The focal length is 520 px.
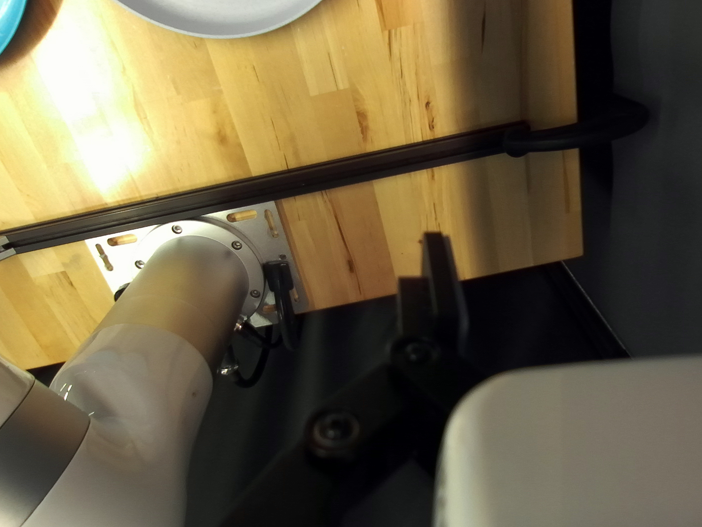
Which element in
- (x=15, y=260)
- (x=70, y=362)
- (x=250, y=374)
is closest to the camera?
(x=70, y=362)

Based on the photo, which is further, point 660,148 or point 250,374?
point 250,374

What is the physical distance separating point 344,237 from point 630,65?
12.34 inches

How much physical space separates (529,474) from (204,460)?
671mm

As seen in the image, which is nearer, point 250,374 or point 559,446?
point 559,446

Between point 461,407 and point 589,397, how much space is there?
18 millimetres

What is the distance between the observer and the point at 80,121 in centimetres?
46.0

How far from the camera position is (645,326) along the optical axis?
55.4 centimetres

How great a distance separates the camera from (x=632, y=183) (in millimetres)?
514

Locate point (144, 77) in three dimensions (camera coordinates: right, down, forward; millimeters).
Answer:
(-171, -154, 441)

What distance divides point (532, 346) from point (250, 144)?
47.6cm

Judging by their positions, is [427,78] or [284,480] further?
[427,78]

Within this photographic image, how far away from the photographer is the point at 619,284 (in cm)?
59.7

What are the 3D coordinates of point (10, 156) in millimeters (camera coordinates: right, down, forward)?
(-299, -95, 476)

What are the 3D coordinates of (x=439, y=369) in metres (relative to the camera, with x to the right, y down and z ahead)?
(0.017, 0.020, 0.098)

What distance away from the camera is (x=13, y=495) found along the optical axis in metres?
0.246

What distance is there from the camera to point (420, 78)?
434 mm

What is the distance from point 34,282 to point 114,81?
22.8 centimetres

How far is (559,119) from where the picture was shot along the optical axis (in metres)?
0.445

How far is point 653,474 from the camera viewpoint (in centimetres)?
6.1

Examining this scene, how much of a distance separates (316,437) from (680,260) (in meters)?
0.475

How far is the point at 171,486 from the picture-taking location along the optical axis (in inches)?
11.52

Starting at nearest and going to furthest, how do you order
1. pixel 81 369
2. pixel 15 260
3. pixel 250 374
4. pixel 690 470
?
1. pixel 690 470
2. pixel 81 369
3. pixel 15 260
4. pixel 250 374
